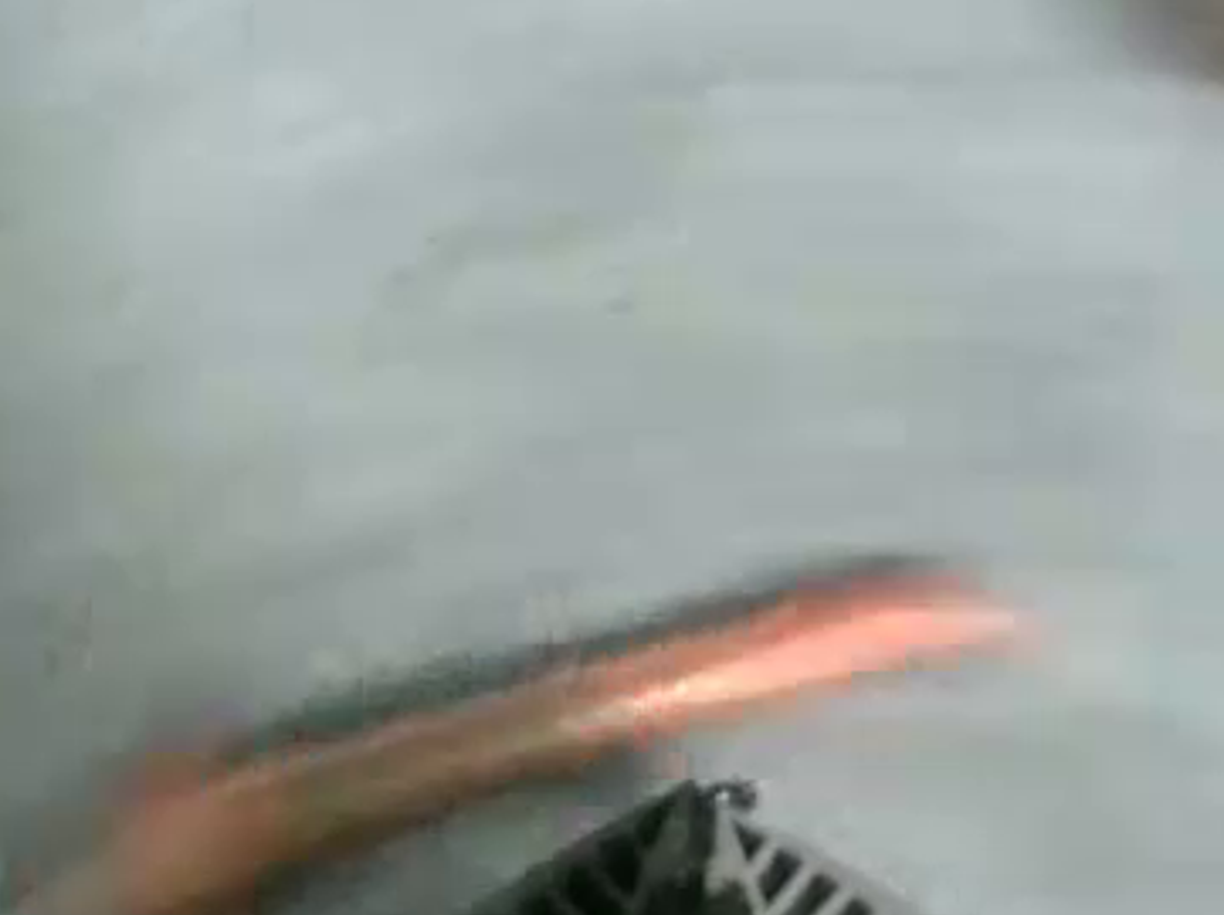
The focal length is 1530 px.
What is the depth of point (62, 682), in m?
0.139
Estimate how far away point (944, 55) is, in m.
0.138
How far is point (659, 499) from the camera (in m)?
0.137
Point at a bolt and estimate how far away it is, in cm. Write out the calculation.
Position in the image: (527, 747)
Opposite edges: (46, 885), (957, 582)
Size in pixels = sqrt((957 - 46)**2 + (885 - 582)**2) = 960 px
True size ~ 8.6 cm
Depth = focal length * true size / size in pixels = 1530 * 8.6 / 960 = 13.7 cm
